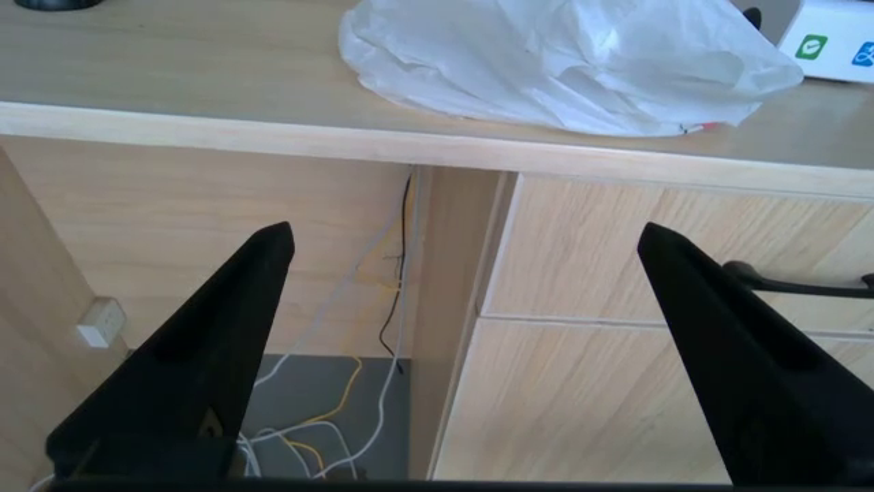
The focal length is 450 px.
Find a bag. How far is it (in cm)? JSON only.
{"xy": [560, 62], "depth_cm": 21.2}
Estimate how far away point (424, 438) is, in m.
0.67
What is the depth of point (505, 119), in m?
0.25
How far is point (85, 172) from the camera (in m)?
0.79
